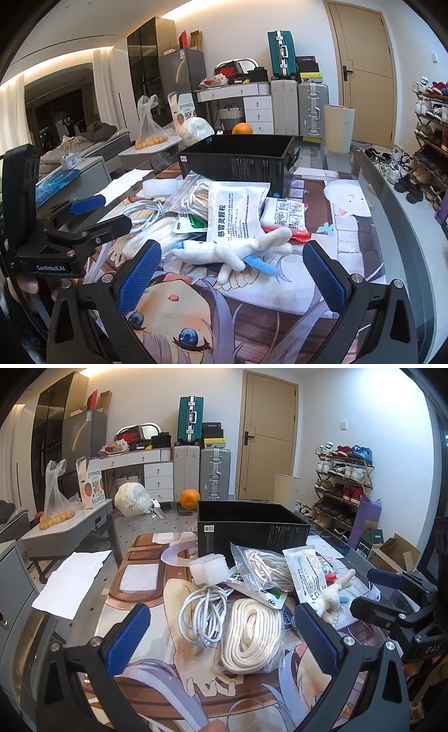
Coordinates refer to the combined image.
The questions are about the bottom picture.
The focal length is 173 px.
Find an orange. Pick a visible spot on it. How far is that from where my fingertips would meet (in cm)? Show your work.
Where the fingertips would meet: at (222, 599), depth: about 13.1 cm
Orange: at (189, 497), depth: about 49.0 cm
Ahead = object depth - fingertip depth = 49.0 - 13.1 = 35.9 cm
Right of the fingertips: about -9.9 cm
Down from the fingertips: about -20.3 cm
Straight-line distance = sqrt(ahead^2 + right^2 + down^2) = sqrt(35.9^2 + (-9.9)^2 + (-20.3)^2) = 42.4 cm
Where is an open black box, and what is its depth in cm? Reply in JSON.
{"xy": [252, 524], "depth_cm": 23.5}
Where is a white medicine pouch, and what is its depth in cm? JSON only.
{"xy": [311, 572], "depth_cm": 20.8}
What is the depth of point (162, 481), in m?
1.779
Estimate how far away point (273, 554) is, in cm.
23.2
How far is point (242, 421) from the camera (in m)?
1.902
